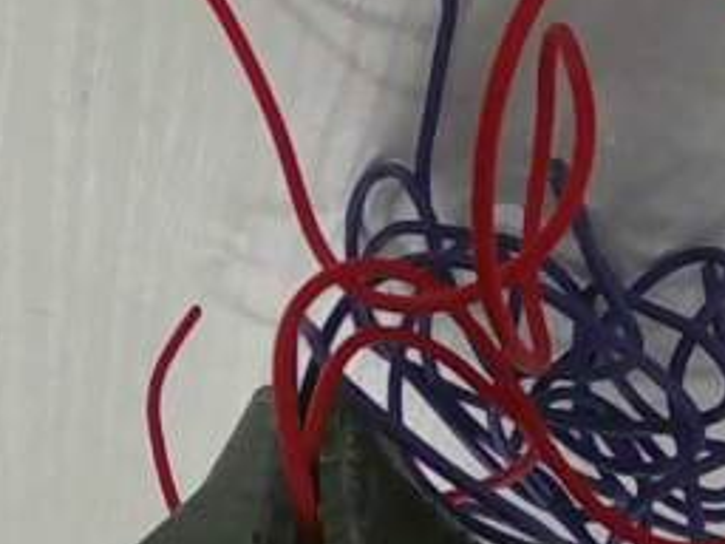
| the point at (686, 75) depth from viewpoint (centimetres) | 14 |
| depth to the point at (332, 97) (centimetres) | 15 |
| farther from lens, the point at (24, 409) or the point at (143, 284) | point at (24, 409) |
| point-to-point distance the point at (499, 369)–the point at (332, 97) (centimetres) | 4 |
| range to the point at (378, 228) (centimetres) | 16 |
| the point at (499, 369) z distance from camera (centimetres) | 15 |
